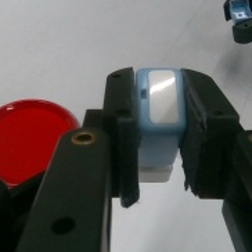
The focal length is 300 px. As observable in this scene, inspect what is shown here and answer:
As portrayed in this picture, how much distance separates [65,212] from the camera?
56mm

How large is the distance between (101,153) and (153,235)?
0.484 feet

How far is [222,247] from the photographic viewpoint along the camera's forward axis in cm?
20.3

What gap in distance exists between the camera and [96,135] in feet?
0.266

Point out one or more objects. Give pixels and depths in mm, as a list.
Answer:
- light-blue case [159,116]: 99 mm

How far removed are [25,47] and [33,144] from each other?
12.6 cm

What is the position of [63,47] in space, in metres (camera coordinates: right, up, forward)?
(-0.064, 0.079, 0.305)

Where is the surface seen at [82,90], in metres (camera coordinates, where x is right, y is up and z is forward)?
(-0.039, 0.032, 0.274)

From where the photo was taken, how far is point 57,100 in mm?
264

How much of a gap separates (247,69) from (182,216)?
7.20 inches

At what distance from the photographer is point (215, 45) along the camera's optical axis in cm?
33.2

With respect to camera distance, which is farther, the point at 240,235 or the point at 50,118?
the point at 50,118

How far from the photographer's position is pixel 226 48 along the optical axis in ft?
1.084

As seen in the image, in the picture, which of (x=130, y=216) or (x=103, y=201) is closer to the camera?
(x=103, y=201)

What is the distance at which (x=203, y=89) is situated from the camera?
0.097 m

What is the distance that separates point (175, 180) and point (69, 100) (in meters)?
0.114

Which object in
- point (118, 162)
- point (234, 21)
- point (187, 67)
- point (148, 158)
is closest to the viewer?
point (118, 162)

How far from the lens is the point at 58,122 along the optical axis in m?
0.233
